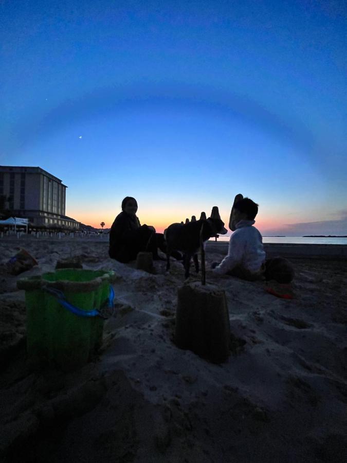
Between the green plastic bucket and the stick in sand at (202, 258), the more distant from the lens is the stick in sand.
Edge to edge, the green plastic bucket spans 19.9cm.
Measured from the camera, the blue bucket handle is 51.7cm away.
